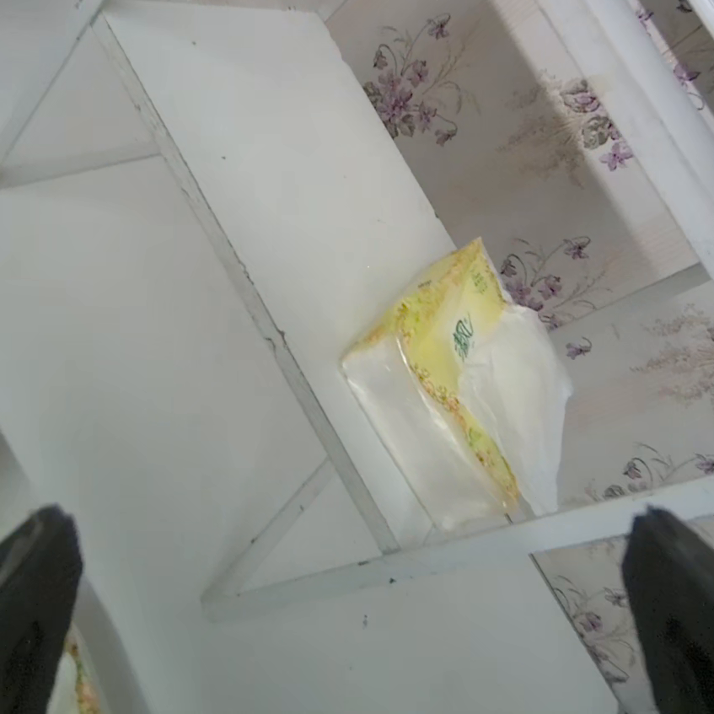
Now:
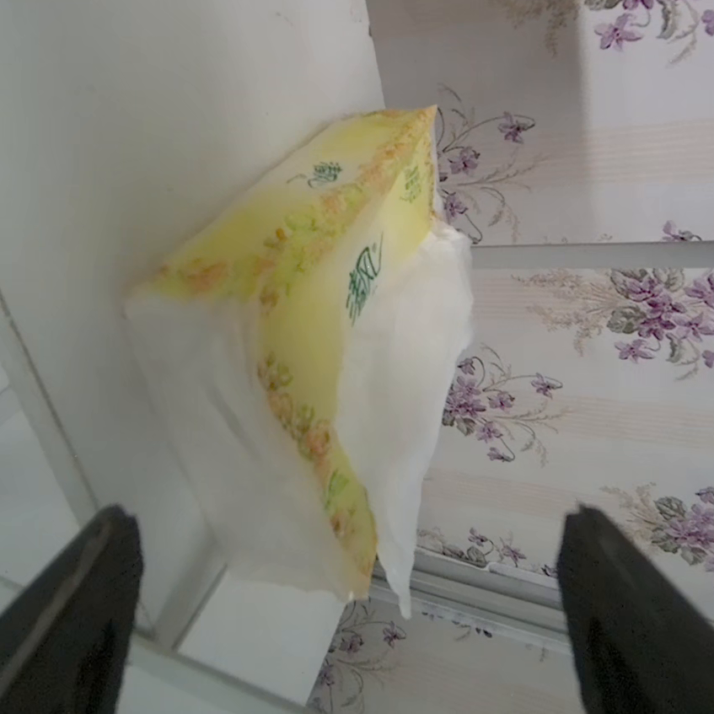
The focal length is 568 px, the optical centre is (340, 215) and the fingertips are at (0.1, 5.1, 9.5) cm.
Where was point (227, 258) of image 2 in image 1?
[383, 328]
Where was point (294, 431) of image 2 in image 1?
[438, 398]
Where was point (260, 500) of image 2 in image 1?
[435, 455]
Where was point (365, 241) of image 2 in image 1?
[457, 315]
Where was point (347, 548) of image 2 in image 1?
[490, 474]
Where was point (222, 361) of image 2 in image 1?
[393, 372]
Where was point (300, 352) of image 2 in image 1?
[431, 362]
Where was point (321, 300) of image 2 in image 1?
[435, 338]
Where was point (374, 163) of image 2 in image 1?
[447, 271]
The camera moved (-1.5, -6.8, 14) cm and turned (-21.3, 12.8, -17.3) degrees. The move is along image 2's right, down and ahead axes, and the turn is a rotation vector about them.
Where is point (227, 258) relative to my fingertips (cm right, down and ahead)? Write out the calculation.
In image 1: (383, 328)
Lens distortion: small, but non-square pixels can throw off triangulation
Estimated depth ≈ 14.0 cm
Right of the camera = (x - centre x) × depth / focal length = (227 - 340) × 14.0 / 568 = -2.8 cm
Down from the camera = (y - centre y) × depth / focal length = (258 - 215) × 14.0 / 568 = 1.1 cm
Offset = (right, down, depth) - fingertips = (-2.8, 1.1, 14.0) - (0.1, 5.1, 9.5) = (-2.9, -4.0, 4.5) cm
Is that point where the fingertips would close? no
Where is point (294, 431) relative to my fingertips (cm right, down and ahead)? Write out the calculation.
In image 1: (438, 398)
Lens distortion: small
Corrected for the turn = (438, 398) rotated by (21.3, -12.8, 17.3) degrees = (284, 183)
Parallax in y = 183 - 431 = -248 px
Pixels from centre = 183 - 215 = -32 px
Depth = (focal length × move down - pixels from centre × move ahead) / parallax = (568 × (-6.8) - (-32) × 14) / (-248) = (-3862.4 - (-448)) / (-248) = -3414.4 / (-248) = 13.8 cm
Right of the camera ≈ -1.1 cm
Down from the camera ≈ 4.9 cm
Offset = (right, down, depth) - fingertips = (-1.1, 4.9, 13.8) - (0.1, 5.1, 9.5) = (-1.2, -0.2, 4.3) cm
Is that point where the fingertips would close? no
